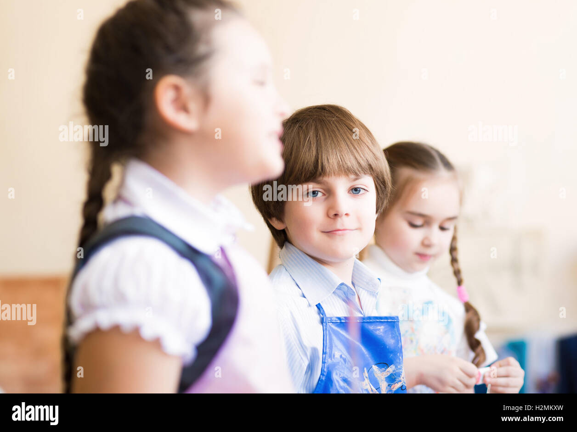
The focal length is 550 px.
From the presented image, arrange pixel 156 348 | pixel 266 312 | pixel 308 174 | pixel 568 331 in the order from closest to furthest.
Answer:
pixel 156 348 → pixel 266 312 → pixel 308 174 → pixel 568 331

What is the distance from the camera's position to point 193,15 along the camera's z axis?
0.61m

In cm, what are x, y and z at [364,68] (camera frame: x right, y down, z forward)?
(20, -39, 146)

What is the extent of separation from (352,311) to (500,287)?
1.68 m

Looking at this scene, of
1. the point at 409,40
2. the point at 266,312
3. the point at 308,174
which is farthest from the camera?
the point at 409,40

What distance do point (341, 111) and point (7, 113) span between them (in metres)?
1.14

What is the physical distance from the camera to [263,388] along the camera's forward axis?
2.07 ft

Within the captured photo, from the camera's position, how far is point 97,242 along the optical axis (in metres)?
0.56

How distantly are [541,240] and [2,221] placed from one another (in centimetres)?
205

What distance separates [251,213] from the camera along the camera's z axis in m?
1.58

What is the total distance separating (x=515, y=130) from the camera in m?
2.33

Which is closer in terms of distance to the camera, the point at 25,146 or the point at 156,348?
the point at 156,348

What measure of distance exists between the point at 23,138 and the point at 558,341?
6.98 ft

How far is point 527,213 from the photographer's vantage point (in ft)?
7.71

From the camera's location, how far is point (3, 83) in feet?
5.21

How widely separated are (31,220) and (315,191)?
1185 millimetres

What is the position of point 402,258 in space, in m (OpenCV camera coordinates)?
(0.23, 0.09, 1.13)

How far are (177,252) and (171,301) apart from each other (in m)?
0.06

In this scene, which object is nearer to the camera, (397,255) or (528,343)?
(397,255)

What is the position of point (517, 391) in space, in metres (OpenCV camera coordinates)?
(0.44, 0.34, 1.06)

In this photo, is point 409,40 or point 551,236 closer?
point 409,40

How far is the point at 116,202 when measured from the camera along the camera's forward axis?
61cm

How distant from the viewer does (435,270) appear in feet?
7.13
